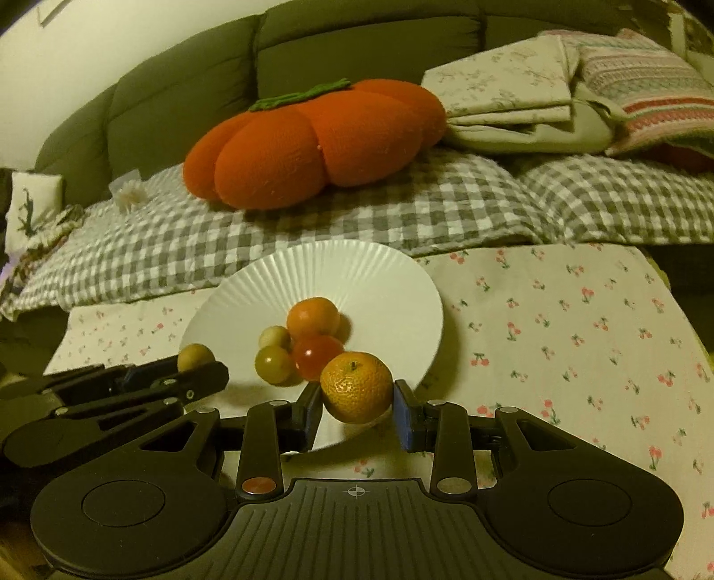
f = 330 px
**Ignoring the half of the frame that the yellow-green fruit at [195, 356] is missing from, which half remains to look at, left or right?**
left

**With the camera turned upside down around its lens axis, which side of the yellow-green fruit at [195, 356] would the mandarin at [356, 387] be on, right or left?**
left

